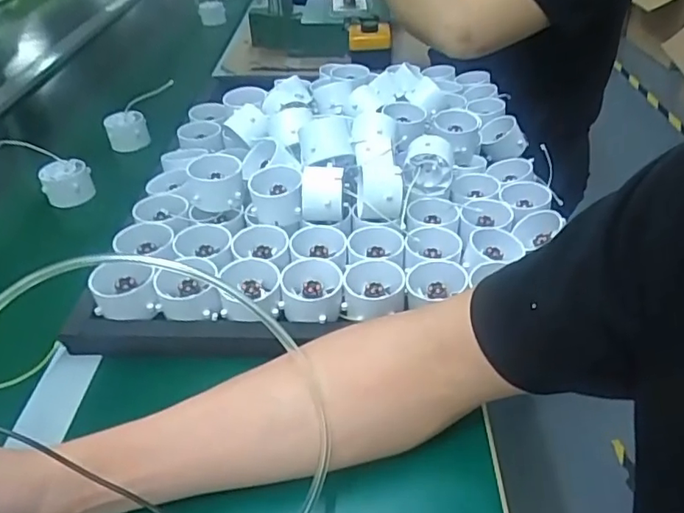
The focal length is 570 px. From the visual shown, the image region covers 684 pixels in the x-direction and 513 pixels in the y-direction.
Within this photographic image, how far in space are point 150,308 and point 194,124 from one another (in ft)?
0.980

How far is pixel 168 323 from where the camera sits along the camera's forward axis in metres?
0.464

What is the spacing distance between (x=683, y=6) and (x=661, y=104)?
0.367 meters

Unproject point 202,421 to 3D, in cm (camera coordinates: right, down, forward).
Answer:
(-8.3, 9.9, 34.5)

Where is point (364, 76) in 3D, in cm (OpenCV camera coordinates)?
(2.9, -22.1, 70.4)

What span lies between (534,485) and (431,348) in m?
0.303

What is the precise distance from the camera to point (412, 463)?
375 millimetres

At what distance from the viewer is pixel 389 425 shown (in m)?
0.359

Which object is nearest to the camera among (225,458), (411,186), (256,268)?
(225,458)

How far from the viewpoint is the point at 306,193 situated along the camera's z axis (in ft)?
1.677

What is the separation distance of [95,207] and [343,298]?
0.371 meters

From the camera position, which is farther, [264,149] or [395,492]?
[264,149]

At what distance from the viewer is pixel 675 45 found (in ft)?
7.157

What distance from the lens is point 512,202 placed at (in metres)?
0.550

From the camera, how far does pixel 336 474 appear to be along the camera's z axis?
0.366 metres

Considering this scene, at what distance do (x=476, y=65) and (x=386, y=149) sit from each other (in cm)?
34.6

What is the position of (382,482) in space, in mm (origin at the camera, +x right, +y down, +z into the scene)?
(26, 147, 367)

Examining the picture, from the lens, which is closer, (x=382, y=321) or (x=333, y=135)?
(x=382, y=321)

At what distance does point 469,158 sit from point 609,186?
1869 mm

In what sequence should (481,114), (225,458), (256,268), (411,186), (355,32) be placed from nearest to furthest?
(225,458)
(256,268)
(411,186)
(481,114)
(355,32)

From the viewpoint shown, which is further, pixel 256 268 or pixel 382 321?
pixel 256 268

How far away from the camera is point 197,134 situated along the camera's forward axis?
67.5cm

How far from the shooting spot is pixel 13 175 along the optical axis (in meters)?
0.661
